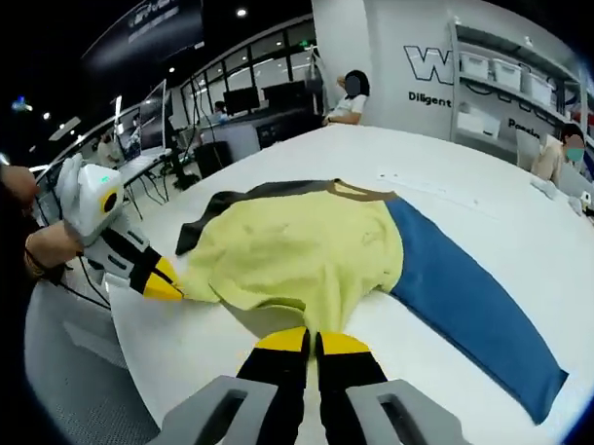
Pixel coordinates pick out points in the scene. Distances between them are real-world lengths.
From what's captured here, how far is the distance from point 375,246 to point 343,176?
0.243 metres

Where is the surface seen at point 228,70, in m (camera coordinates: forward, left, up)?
(3.675, 1.657, 3.588)

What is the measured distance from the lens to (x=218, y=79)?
156.91 inches

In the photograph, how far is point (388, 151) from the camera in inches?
23.07

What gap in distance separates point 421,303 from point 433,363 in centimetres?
7.0

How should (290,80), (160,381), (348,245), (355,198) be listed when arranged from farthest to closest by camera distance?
(290,80)
(355,198)
(348,245)
(160,381)

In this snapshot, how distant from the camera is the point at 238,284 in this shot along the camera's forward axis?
0.220 meters

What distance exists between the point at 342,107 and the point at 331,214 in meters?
1.853

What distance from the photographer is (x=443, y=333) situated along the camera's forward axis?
0.147m

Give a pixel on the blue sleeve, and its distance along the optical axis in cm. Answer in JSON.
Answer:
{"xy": [464, 293], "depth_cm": 17.3}

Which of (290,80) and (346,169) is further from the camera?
(290,80)

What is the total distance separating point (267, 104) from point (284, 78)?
611 mm

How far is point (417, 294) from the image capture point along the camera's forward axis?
0.189 meters

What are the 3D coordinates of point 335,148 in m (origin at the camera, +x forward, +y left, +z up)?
(0.643, -0.124, 0.246)

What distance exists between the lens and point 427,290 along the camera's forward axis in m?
0.189

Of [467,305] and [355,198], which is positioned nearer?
[467,305]

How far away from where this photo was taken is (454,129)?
4.250ft

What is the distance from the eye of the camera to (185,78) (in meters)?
4.239
